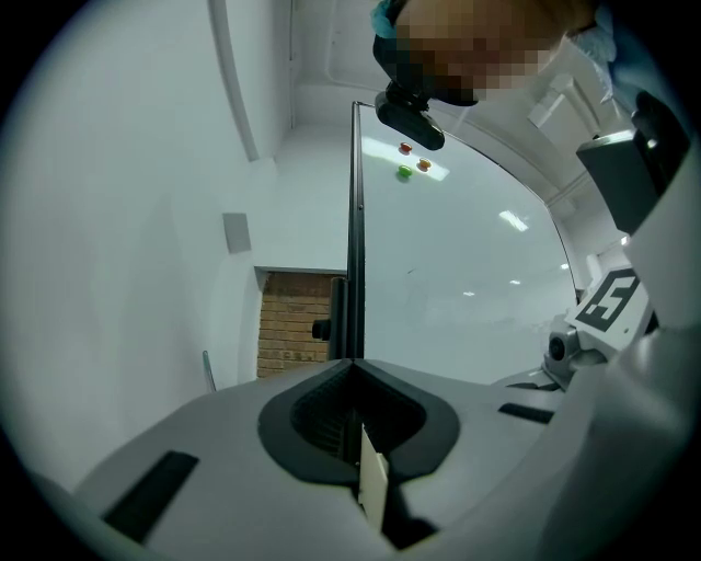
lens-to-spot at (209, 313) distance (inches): 25.8
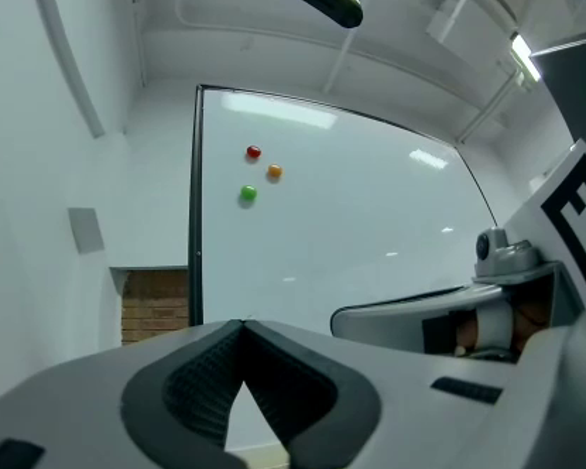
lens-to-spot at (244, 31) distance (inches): 48.1
